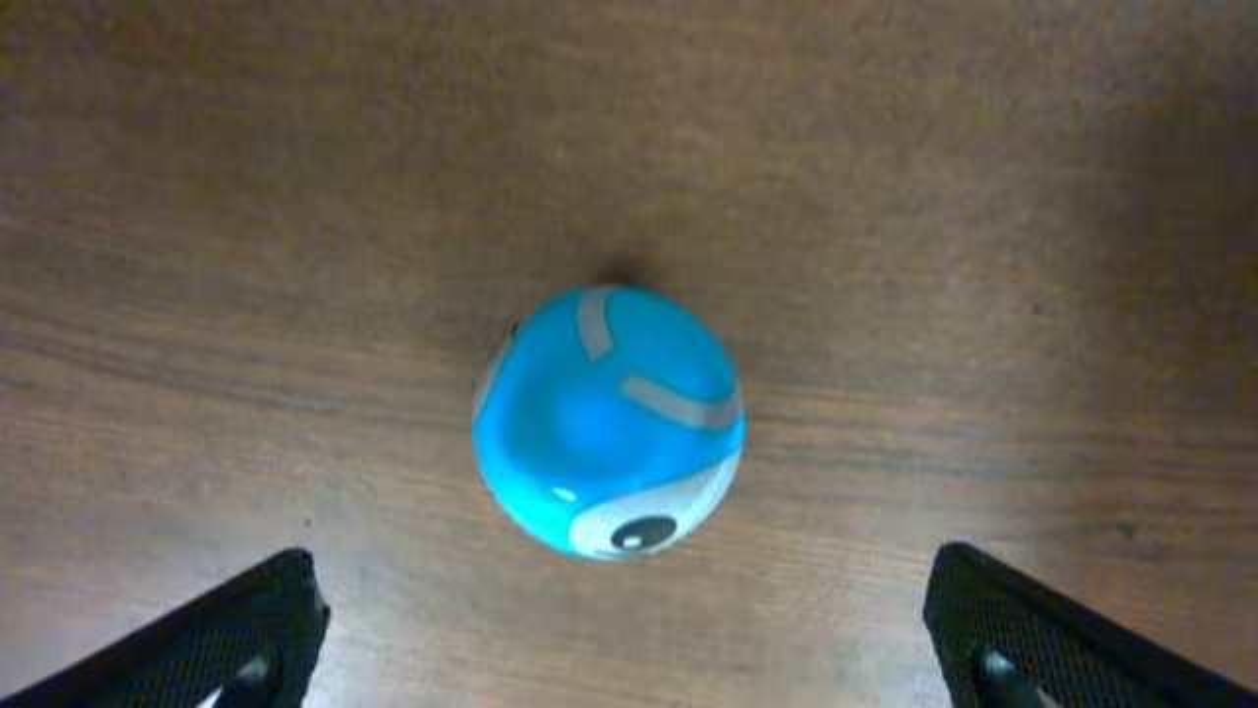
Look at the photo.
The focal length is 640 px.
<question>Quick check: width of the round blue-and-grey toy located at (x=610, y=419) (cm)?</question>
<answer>5.6</answer>
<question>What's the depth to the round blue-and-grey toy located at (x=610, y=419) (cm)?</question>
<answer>12.0</answer>
